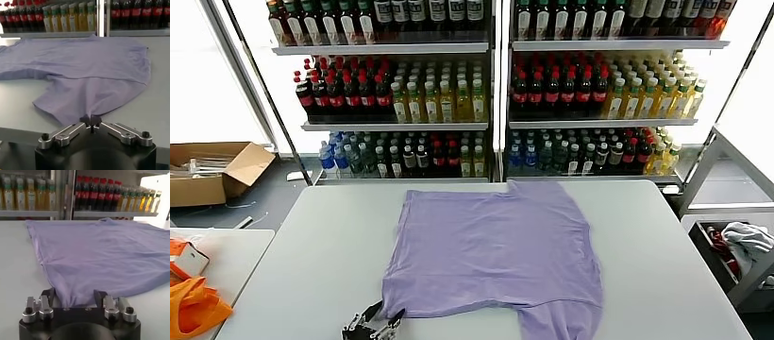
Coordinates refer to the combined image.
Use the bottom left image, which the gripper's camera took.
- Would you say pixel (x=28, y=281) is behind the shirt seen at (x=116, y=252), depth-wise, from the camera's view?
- no
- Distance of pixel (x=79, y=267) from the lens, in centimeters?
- 29.9 cm
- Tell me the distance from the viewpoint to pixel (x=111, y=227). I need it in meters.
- 0.611 m
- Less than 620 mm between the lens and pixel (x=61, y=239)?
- yes
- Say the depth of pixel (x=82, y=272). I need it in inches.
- 11.5 in
